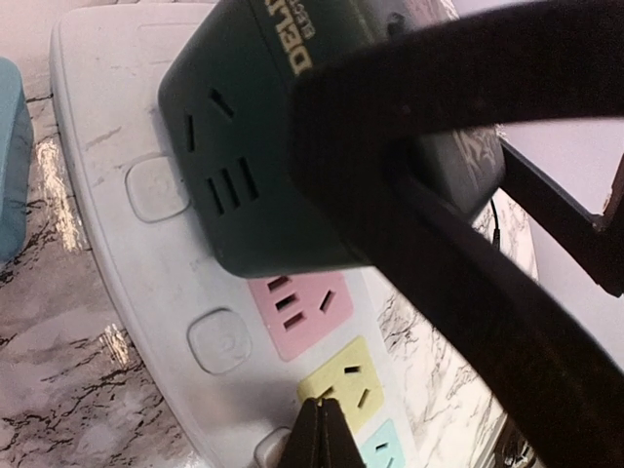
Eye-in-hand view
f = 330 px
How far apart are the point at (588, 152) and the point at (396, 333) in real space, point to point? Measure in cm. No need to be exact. approx. 42cm
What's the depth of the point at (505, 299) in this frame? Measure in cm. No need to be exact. approx. 3cm
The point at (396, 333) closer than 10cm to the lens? nope
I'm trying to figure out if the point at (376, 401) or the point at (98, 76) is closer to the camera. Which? the point at (98, 76)
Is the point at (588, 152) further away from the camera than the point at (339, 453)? yep
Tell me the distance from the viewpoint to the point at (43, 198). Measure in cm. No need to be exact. approx. 8cm
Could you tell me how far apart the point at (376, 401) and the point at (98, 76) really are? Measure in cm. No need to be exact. approx. 14cm
